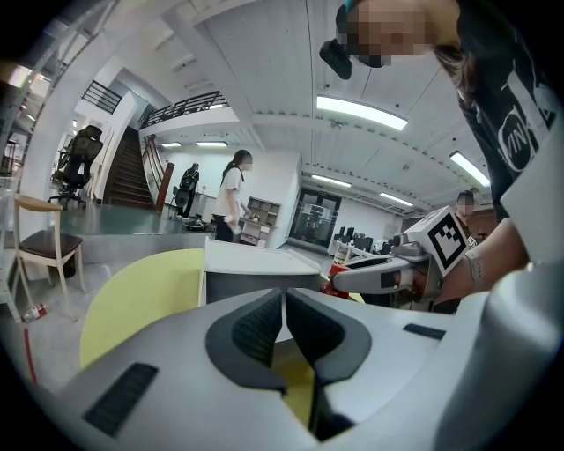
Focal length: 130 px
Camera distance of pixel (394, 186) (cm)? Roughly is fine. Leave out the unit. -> 343
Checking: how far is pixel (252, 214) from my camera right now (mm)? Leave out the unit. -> 3502
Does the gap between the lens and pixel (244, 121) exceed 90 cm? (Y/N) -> Y
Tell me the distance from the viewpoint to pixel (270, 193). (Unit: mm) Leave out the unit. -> 3503
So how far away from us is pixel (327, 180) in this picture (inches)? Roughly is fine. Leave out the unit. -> 147
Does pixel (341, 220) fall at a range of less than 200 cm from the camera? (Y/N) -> N
